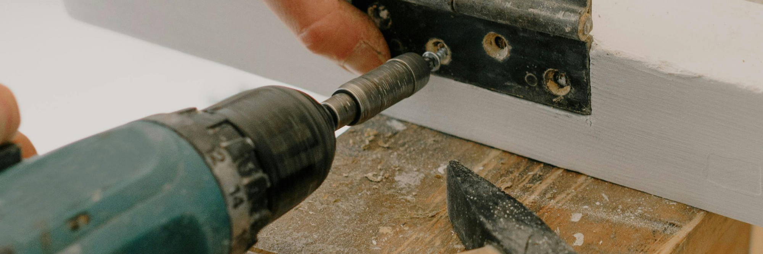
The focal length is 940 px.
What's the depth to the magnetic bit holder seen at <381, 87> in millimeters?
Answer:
Roughly 394 millimetres
